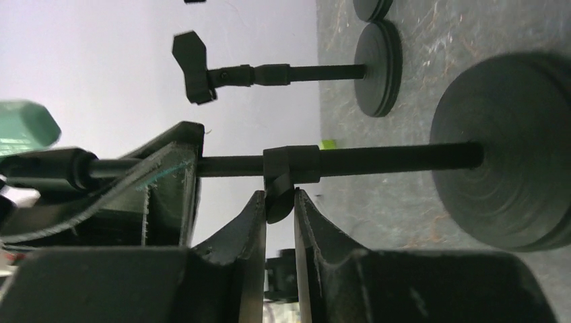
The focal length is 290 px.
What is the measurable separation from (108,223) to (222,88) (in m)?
0.613

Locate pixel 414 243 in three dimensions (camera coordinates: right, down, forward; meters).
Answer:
(0.132, 0.082, 0.292)

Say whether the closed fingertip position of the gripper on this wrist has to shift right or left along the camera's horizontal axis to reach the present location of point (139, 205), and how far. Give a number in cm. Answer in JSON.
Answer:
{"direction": "left", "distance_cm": 8.1}

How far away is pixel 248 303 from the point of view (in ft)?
0.203

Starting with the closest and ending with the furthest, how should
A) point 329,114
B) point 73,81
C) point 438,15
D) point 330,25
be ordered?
point 438,15, point 330,25, point 329,114, point 73,81

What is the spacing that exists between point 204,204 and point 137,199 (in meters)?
0.650

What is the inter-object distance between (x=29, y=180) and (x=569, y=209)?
26.5cm

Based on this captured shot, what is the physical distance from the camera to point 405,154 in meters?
0.169

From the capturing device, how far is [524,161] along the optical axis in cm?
14.7

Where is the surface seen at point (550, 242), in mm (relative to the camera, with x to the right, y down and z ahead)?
(131, 40, 142)

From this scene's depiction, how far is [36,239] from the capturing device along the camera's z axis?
0.162 meters

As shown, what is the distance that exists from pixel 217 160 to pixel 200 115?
0.624m

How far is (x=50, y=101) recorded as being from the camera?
27.98 inches

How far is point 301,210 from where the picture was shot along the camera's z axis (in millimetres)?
112

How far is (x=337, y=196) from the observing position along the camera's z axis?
0.592 m

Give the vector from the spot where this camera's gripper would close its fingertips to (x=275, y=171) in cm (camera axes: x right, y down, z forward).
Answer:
(-0.3, -1.2, 0.2)

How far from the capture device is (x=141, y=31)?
0.702 meters

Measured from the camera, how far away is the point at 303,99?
0.765 metres

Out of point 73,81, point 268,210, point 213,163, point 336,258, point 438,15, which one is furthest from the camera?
point 73,81

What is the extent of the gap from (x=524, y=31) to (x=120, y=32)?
792 mm

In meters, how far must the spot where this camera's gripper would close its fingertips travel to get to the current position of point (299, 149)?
0.029

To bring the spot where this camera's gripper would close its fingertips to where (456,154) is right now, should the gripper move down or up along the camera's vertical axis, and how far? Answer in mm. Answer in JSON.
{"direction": "up", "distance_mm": 22}

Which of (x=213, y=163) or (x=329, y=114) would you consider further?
(x=329, y=114)

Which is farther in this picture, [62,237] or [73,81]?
[73,81]

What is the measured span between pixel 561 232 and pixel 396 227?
199 millimetres

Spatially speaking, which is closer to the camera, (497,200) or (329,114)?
(497,200)

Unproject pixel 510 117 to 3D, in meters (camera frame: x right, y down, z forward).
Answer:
(0.120, -0.024, 0.153)
